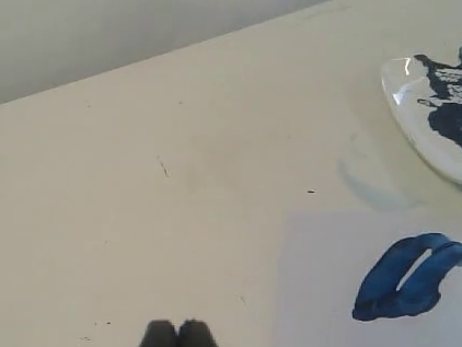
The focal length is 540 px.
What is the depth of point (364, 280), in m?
0.461
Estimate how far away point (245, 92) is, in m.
0.703
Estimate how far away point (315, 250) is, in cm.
49.7
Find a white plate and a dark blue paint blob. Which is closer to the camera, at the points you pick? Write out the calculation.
White plate: pixel (406, 81), depth ≈ 61.8 cm
Dark blue paint blob: pixel (380, 298), depth ≈ 44.6 cm
Compare the depths: 44.6 < 61.8
Closer to the camera: dark blue paint blob
